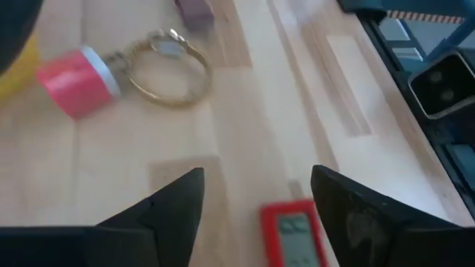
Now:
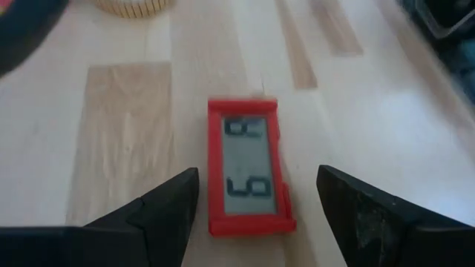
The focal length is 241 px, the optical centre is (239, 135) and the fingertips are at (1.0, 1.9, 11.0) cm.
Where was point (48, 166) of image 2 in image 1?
out of view
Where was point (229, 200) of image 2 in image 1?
out of view
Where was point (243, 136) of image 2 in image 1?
[293, 233]
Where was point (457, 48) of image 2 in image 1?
[439, 128]
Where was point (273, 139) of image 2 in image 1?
[316, 234]
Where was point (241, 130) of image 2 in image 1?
[291, 227]
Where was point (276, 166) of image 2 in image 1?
[322, 258]
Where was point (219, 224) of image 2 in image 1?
out of view
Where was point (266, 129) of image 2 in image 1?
[309, 225]
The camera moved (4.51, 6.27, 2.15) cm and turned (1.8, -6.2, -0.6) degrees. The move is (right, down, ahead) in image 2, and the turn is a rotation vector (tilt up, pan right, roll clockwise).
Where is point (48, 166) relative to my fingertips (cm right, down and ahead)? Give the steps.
In image 1: out of view, so can't triangulate
Depth by eye ≈ 11.1 cm
Right of the camera = (x − centre x) × depth / focal length = (48 − 239) × 11.1 / 241 = -8.8 cm
Down from the camera = (y − centre y) × depth / focal length = (166 − 135) × 11.1 / 241 = 1.4 cm
Offset = (right, down, depth) − fingertips = (-8.8, 1.4, 11.1) − (1.0, 1.9, 11.0) = (-9.8, -0.5, 0.1) cm
Between the fingers? no
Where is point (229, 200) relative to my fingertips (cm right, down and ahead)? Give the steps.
In image 1: out of view, so can't triangulate
Depth by eye ≈ 10.1 cm
Right of the camera = (x − centre x) × depth / focal length = (229 − 239) × 10.1 / 241 = -0.4 cm
Down from the camera = (y − centre y) × depth / focal length = (200 − 135) × 10.1 / 241 = 2.7 cm
Offset = (right, down, depth) − fingertips = (-0.4, 2.7, 10.1) − (1.0, 1.9, 11.0) = (-1.4, 0.8, -0.9) cm
Between the fingers? yes
